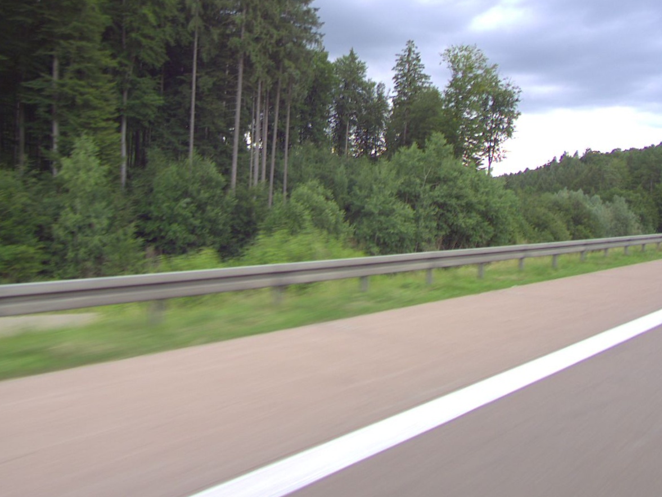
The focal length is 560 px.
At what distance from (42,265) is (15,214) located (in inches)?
141

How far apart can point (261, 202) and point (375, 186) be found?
12.2 m

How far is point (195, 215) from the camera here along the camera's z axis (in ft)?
145

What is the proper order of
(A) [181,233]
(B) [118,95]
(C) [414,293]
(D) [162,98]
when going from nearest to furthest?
1. (C) [414,293]
2. (A) [181,233]
3. (B) [118,95]
4. (D) [162,98]

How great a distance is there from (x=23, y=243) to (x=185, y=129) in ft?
90.4

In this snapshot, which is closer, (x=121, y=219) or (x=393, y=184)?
(x=121, y=219)

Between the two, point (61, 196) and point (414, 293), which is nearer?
point (414, 293)

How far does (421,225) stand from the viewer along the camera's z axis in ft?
193

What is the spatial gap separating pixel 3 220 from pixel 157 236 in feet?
46.4

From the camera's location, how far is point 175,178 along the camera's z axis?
146 feet

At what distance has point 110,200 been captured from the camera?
3913cm

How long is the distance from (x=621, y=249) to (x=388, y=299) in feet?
45.5

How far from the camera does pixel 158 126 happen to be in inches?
2151

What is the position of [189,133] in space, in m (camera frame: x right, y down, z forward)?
(-14.84, -11.58, 56.53)

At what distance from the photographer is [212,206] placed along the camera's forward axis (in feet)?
147

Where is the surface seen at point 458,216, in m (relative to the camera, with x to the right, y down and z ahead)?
(13.76, -3.43, 63.81)

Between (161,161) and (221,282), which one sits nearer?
(221,282)

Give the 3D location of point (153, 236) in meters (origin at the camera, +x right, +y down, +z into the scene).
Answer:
(-15.06, -0.93, 45.92)

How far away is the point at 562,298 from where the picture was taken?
10.3 m

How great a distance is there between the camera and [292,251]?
13447mm

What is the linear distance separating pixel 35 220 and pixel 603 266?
30.1 m

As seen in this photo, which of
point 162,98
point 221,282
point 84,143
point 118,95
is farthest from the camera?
point 162,98

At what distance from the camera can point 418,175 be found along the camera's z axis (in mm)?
60413
